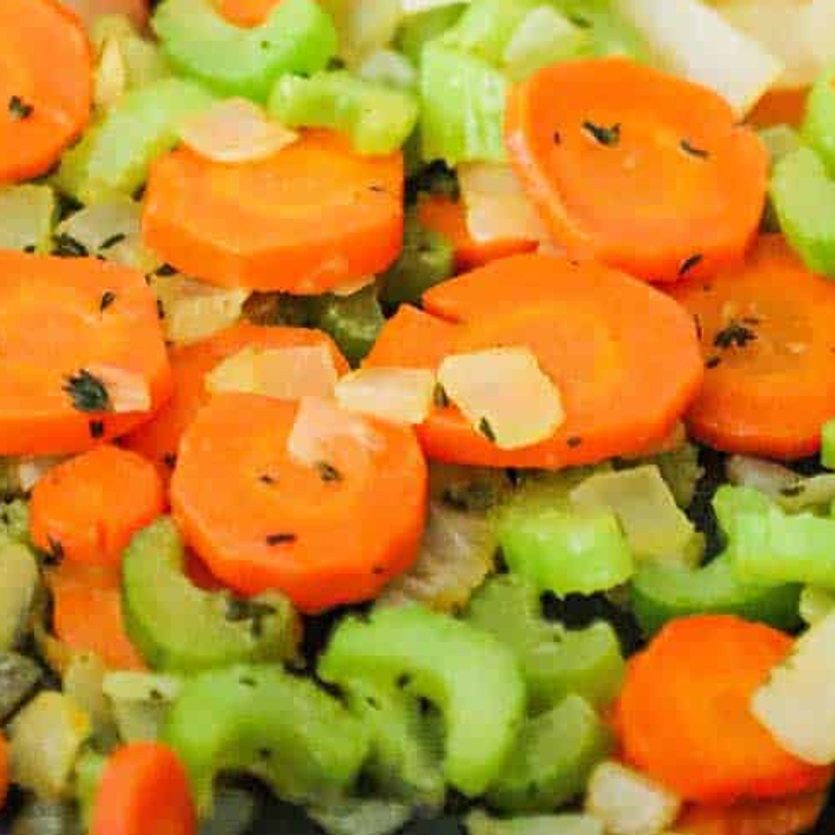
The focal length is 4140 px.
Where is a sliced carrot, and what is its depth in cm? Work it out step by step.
Position in the image: (572, 347)
Opposite edges: (379, 335), (695, 376)
Size in pixels = √((695 - 379)² + (376 - 335)²) = 319 px
Real size ≈ 3.4 cm
Distance = focal length · real size / size in pixels = 4140 · 3.4 / 319 = 44.1 cm
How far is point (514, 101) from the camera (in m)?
0.461
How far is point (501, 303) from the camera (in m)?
0.443
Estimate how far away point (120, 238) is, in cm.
45.6
